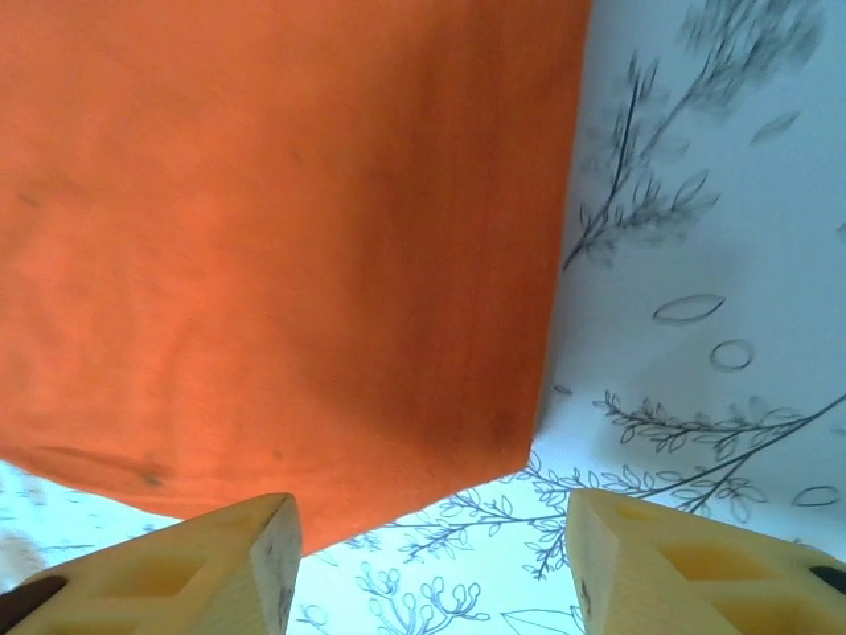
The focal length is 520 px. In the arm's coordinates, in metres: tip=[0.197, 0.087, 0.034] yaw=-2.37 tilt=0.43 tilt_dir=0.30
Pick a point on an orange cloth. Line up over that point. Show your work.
Orange cloth: at (280, 211)
Spot straight below the gripper: (469, 456)
Error right in the picture ≈ -0.044 m
Error up in the picture ≈ 0.052 m
Picture right, in the arm's axes = (cos(yaw), sin(yaw)) = (cos(-2.37), sin(-2.37)) = (-0.717, -0.697)
Picture up, in the arm's axes = (-sin(yaw), cos(yaw)) = (0.697, -0.717)
Move = error right · picture right + error up · picture up = -0.044 · (-0.717, -0.697) + 0.052 · (0.697, -0.717) = (0.068, -0.007) m
Target = tip + move = (0.197, 0.087) + (0.068, -0.007) = (0.265, 0.080) m
Length of the move = √(0.068² + (-0.007)²) = 0.068 m
Already lined up (within 0.02 m)? 0.068 ≥ 0.02, so no
